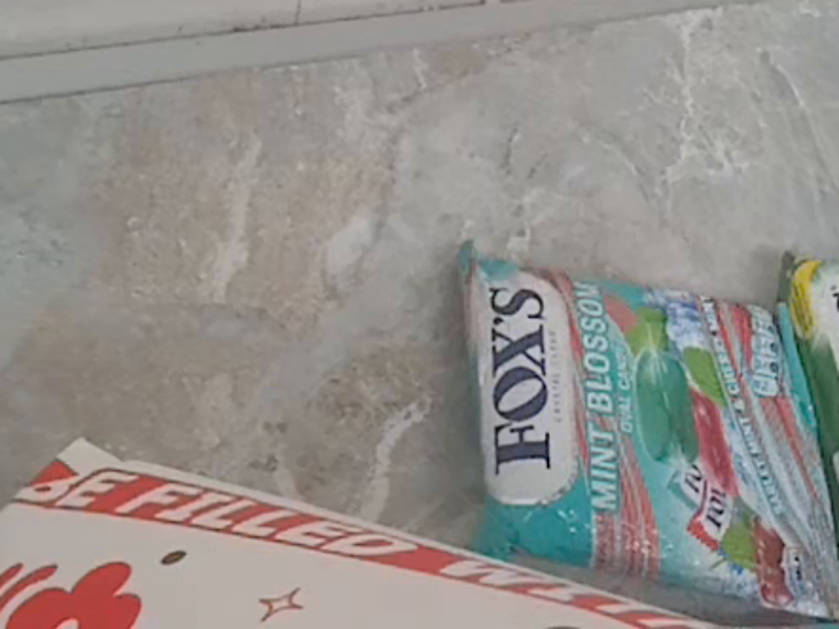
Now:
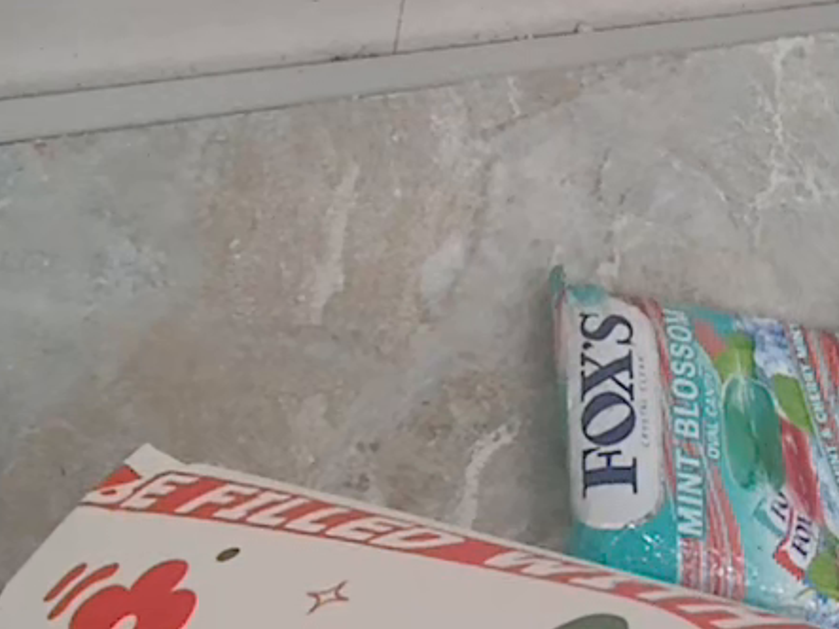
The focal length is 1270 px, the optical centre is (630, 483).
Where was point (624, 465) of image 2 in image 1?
[536, 440]
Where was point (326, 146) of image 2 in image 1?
[226, 120]
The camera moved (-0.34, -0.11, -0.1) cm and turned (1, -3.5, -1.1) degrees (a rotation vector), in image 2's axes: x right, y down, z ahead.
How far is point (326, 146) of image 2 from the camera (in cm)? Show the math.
In image 1: (226, 120)
Lens distortion: small, but non-square pixels can throw off triangulation
Depth ≈ 51.3 cm
